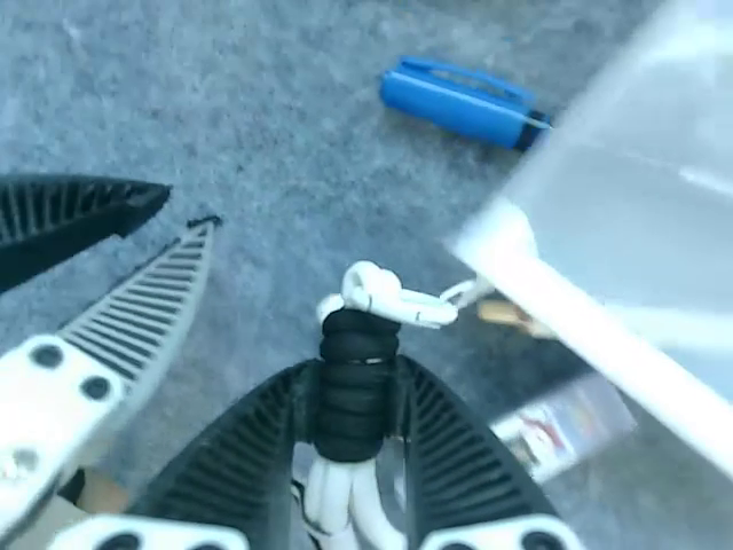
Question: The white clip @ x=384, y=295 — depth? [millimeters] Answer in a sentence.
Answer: The distance between the camera and the white clip @ x=384, y=295 comes out to 118 millimeters.

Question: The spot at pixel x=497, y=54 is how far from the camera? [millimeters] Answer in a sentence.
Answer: Judging by eye, the spot at pixel x=497, y=54 is 142 millimeters from the camera.

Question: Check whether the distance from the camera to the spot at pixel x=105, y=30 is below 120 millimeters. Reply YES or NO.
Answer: NO

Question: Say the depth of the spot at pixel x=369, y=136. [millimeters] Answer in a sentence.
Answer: The spot at pixel x=369, y=136 has a depth from the camera of 151 millimeters.

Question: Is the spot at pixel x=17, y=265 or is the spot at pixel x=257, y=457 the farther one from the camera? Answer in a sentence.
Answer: When the spot at pixel x=17, y=265 and the spot at pixel x=257, y=457 are compared by camera distance, the farther is the spot at pixel x=17, y=265.

